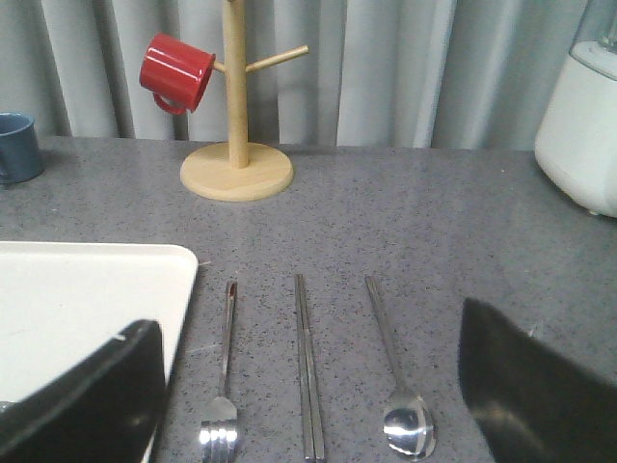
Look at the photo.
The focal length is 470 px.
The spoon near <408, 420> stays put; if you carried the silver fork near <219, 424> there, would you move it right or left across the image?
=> Right
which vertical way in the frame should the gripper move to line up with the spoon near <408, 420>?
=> Down
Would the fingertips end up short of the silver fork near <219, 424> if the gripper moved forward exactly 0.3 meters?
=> No
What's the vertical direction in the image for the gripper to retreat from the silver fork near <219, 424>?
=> Up
